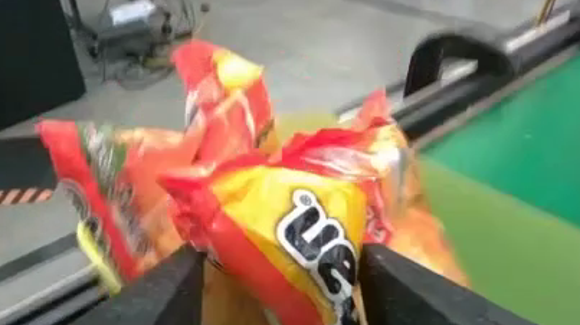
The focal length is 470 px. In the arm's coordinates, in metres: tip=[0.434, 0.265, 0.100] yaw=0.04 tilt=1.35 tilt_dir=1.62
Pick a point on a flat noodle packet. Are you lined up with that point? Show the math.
Flat noodle packet: at (315, 263)
Where the gripper would land if it went straight down: (283, 262)
Offset right in the image ≈ 0.006 m
Offset up in the image ≈ -0.012 m
Image right, in the arm's axes = (cos(yaw), sin(yaw)) = (cos(0.04), sin(0.04)) = (0.999, 0.040)
Image up, in the arm's axes = (-sin(yaw), cos(yaw)) = (-0.040, 0.999)
Move = offset right · image right + offset up · image up = 0.006 · (0.999, 0.040) + (-0.012) · (-0.040, 0.999) = (0.006, -0.012) m
New position = tip + move = (0.434, 0.265) + (0.006, -0.012) = (0.440, 0.253) m
Length of the move = √(0.006² + (-0.012)²) = 0.013 m
Lined up (within 0.02 m)? 0.013 < 0.02, so yes
